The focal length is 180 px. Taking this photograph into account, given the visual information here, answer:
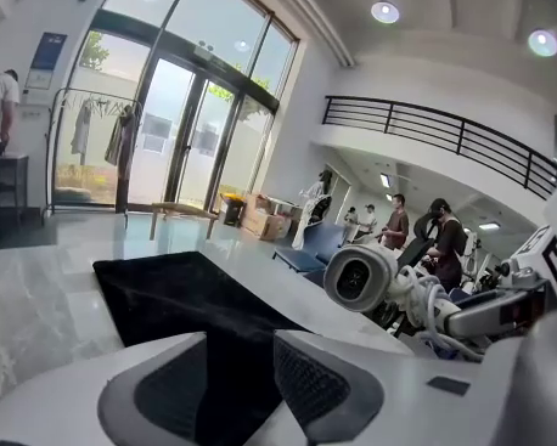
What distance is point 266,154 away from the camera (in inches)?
144.85

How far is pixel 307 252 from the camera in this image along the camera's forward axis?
1.846 meters

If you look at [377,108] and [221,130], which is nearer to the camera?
[221,130]

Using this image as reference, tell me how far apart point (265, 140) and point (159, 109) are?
7.020 feet

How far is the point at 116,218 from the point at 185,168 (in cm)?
131.7

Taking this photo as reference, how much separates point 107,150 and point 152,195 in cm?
94.7

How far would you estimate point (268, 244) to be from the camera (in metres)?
3.174

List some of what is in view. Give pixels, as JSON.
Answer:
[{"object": "dryer", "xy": [358, 278]}]

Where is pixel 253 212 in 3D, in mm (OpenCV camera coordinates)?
(-457, -207, 3383)

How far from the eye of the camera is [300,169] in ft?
14.655

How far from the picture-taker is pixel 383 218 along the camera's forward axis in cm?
568.0

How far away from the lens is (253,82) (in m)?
2.930

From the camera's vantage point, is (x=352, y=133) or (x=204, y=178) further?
(x=352, y=133)

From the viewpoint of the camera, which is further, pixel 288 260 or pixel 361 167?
pixel 361 167

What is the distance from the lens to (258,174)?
3806 millimetres

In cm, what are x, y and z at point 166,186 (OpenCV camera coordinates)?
(-171.1, -60.9, 248.7)

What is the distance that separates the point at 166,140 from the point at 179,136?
0.216 meters

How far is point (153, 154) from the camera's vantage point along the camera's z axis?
218.5cm
